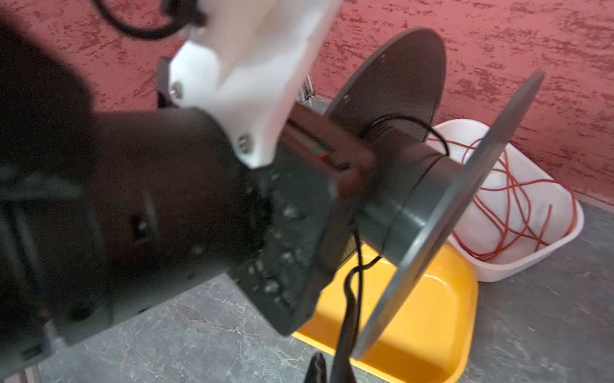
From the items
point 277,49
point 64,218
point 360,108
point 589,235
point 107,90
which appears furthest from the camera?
point 107,90

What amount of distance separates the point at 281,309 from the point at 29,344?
6.5 cm

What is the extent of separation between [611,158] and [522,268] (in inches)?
7.94

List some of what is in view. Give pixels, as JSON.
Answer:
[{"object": "thin black wire", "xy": [350, 305]}]

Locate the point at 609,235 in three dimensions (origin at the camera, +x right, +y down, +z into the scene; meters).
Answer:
(0.410, 0.056, 0.376)

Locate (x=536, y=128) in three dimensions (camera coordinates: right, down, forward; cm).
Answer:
(34.5, -8.8, 42.8)

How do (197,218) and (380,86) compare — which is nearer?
(197,218)

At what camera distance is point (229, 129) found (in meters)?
0.094

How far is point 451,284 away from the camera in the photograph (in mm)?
379

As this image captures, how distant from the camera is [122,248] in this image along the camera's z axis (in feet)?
0.233

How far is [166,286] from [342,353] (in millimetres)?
51

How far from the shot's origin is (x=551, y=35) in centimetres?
34.8

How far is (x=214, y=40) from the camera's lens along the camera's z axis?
0.084m

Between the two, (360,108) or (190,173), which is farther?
(360,108)

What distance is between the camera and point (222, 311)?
0.458m

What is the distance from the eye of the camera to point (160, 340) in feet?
1.494

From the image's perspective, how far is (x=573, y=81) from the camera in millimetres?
360

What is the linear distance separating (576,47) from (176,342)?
2.105ft
